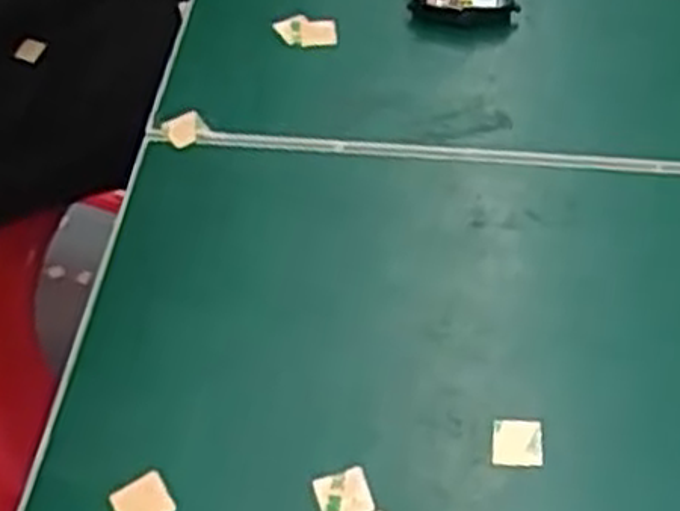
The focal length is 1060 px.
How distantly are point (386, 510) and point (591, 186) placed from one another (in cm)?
15.0

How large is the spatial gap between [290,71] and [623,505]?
0.729ft

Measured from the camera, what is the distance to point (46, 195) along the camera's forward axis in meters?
0.722

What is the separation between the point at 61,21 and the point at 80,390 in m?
0.376

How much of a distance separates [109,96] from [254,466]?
391 millimetres

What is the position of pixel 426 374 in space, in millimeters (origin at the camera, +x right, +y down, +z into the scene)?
(29, 38, 355)

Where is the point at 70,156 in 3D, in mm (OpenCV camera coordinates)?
(-173, -65, 703)

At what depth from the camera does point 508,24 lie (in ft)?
1.516

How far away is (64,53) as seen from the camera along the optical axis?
2.213ft

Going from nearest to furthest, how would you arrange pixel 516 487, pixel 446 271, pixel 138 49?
pixel 516 487 → pixel 446 271 → pixel 138 49

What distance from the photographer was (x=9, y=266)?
85.6 cm

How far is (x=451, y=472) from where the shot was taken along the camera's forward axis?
0.334m

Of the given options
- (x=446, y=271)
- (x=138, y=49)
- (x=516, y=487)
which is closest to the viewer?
(x=516, y=487)

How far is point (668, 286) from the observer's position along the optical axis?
0.374 m

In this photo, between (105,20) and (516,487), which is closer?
(516,487)

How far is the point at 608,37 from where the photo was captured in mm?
442

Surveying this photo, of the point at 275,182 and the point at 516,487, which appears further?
the point at 275,182

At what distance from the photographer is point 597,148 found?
411 millimetres

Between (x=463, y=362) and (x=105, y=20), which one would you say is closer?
(x=463, y=362)

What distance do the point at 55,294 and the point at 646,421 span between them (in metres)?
1.051

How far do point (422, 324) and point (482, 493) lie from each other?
0.063m

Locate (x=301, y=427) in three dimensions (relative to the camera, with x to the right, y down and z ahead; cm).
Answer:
(-1.1, 5.3, 34.5)

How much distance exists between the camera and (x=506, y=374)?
357 mm
